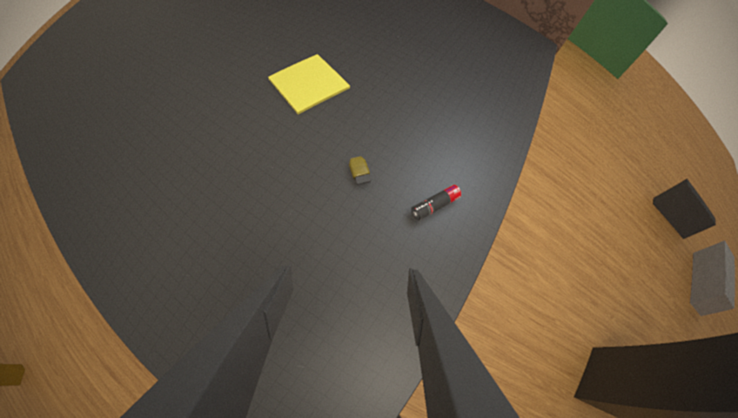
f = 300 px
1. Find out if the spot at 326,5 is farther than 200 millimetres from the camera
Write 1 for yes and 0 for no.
1
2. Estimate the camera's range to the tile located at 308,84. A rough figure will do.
Roughly 408 millimetres
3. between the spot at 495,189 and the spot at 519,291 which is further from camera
The spot at 519,291
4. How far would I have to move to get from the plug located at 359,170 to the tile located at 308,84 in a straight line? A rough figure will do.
Roughly 164 millimetres
